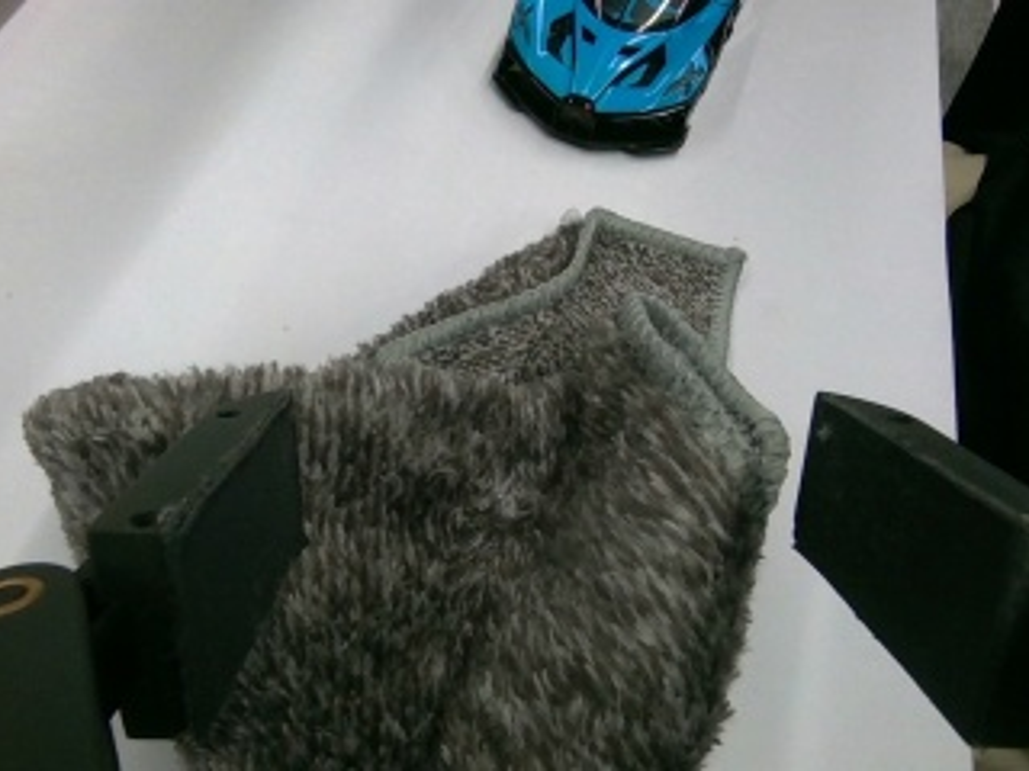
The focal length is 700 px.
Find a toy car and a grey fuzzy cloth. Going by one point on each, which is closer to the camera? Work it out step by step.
Toy car: pixel (609, 59), depth ≈ 21.7 cm
Grey fuzzy cloth: pixel (541, 451), depth ≈ 14.5 cm
Compare the depths: 14.5 < 21.7
Closer to the camera: grey fuzzy cloth
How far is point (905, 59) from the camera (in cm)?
25.9
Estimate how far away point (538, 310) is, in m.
0.170
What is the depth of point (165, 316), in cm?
18.7
